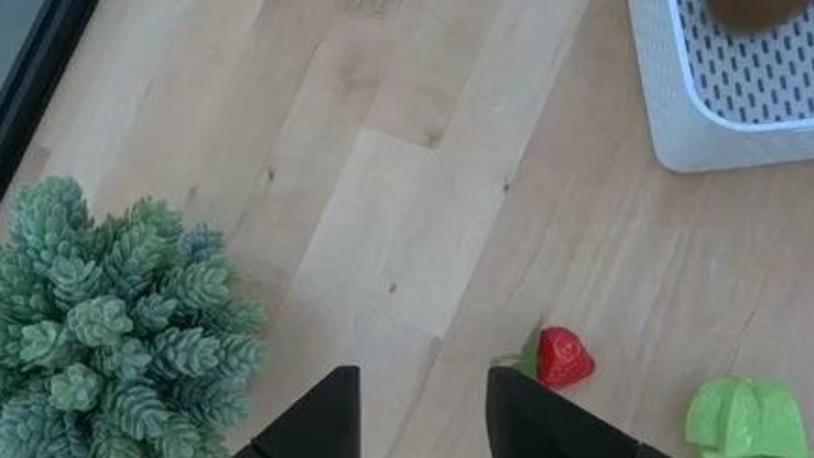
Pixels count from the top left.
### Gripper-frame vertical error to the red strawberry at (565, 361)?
down by 3.1 inches

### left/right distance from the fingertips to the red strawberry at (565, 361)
right by 3.3 inches

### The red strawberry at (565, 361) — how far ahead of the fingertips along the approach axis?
6.8 inches

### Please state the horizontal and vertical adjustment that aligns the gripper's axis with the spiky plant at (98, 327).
left by 4.4 inches; down by 1.3 inches

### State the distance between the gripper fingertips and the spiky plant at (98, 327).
6.4 inches

